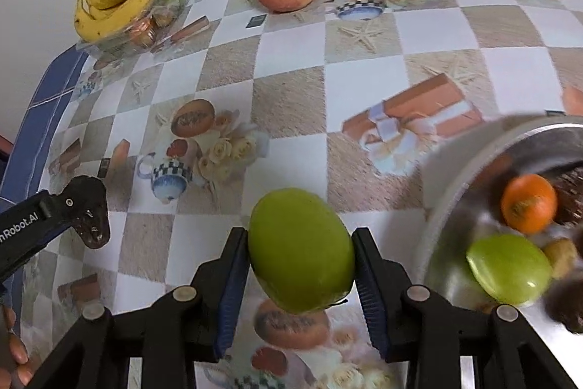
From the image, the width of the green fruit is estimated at 1.5 inches.
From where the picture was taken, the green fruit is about 3.9 inches away.
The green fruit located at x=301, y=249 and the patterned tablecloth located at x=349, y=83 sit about 6.8 inches from each other.
